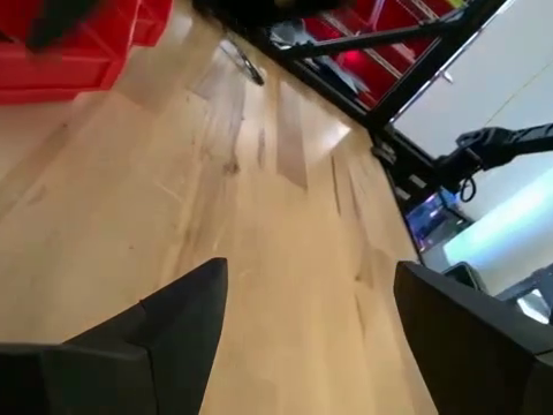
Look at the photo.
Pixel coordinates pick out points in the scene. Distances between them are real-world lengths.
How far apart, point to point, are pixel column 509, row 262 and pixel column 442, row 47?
274.0 cm

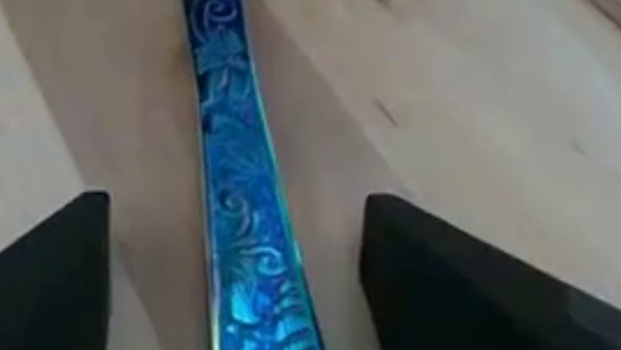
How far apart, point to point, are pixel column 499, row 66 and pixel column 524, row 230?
3.1 cm

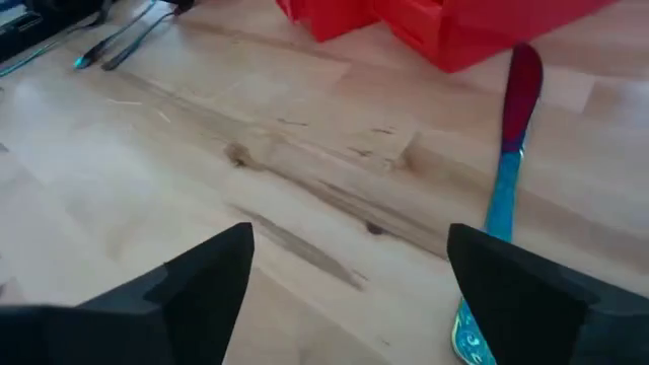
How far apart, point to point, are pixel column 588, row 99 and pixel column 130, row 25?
50.5 cm

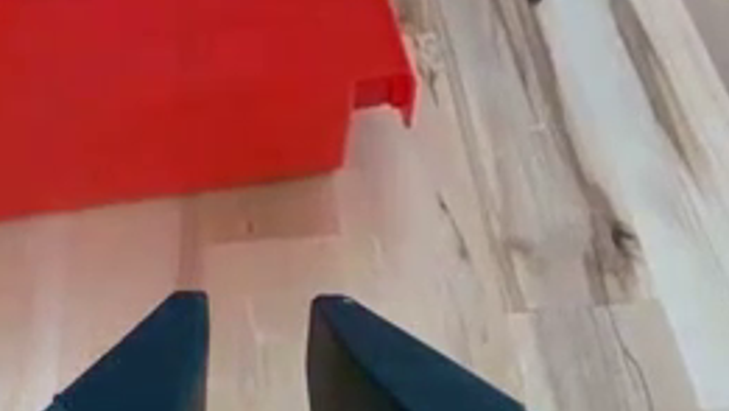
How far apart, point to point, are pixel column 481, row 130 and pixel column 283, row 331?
9.9 cm

